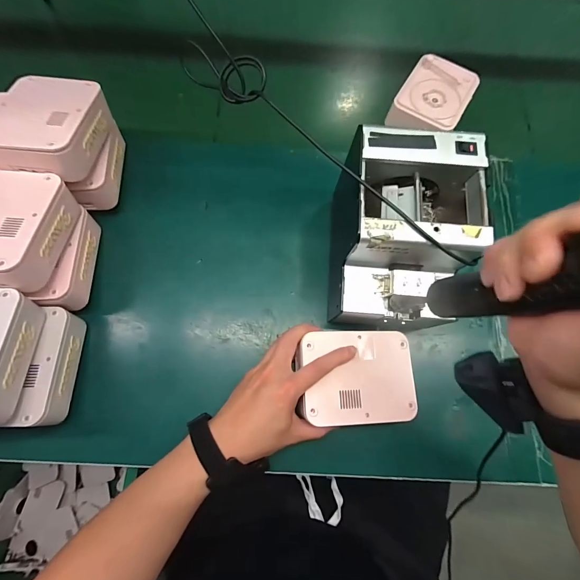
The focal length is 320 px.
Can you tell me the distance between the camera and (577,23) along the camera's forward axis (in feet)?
2.65

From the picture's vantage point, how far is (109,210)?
0.41 m

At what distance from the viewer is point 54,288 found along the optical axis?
0.34m

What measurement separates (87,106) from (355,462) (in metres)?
0.54

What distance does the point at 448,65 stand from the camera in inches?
19.20

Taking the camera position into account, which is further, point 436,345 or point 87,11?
point 87,11

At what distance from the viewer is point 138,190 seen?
43.3 cm

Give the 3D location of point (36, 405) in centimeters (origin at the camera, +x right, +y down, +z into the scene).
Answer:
(-25.8, 11.7, 31.3)

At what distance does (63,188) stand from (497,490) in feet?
2.99

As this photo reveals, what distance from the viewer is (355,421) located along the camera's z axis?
33.4cm

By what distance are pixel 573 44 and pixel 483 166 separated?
0.89 meters

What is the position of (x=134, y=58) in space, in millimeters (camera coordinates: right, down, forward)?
(-323, -479, 655)

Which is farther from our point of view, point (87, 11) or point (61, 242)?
point (87, 11)

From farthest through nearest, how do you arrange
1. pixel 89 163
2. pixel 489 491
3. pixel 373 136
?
pixel 489 491 > pixel 89 163 > pixel 373 136

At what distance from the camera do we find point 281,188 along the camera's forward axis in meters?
0.49

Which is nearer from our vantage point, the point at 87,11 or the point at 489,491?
the point at 87,11

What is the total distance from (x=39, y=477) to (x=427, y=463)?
1050 millimetres

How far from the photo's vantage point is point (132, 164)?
17.68 inches

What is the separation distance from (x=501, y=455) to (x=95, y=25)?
0.97m

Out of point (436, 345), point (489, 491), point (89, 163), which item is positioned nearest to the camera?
point (89, 163)

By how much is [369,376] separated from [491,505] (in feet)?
1.85

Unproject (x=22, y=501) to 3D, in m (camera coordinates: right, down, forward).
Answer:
(-0.752, 0.594, 0.858)

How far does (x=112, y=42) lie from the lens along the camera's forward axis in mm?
630
